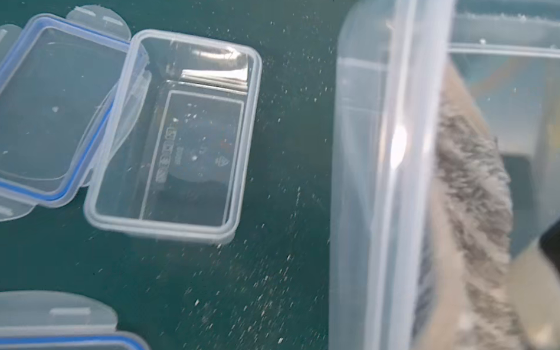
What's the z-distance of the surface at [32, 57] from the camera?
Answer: Approx. 34.6 cm.
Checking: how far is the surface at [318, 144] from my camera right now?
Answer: Approx. 31.9 cm.
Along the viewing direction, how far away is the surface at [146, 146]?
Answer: Approx. 31.9 cm.
